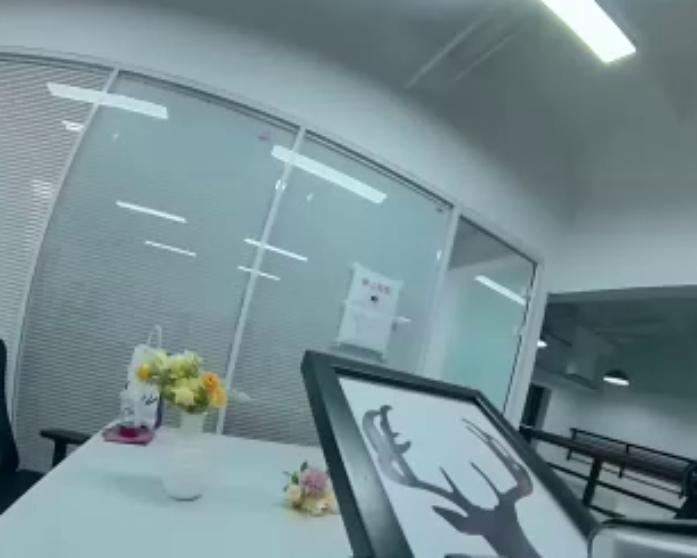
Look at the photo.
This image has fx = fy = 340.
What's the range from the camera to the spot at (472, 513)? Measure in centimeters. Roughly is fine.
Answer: roughly 11 cm
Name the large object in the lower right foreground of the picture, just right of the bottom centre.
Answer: A black-framed picture of a deer
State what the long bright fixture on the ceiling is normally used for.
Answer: It is normally used to light up the room.
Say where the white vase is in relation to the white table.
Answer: The white vase is standing on the white table.
